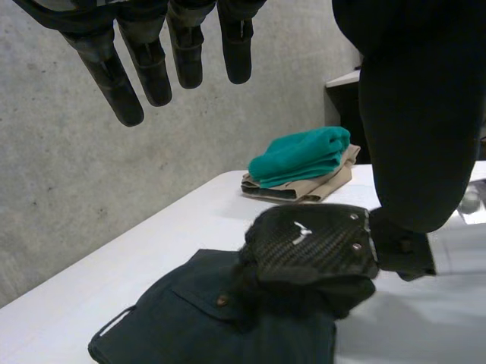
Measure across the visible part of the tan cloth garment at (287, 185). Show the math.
Real size ≈ 23.8 cm
Endpoints: (251, 196), (350, 169)
Size in pixels = √((350 − 251)² + (196 − 169)²) = 103 px
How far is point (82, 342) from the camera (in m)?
0.394
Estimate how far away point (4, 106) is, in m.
0.549
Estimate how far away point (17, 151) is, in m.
0.564
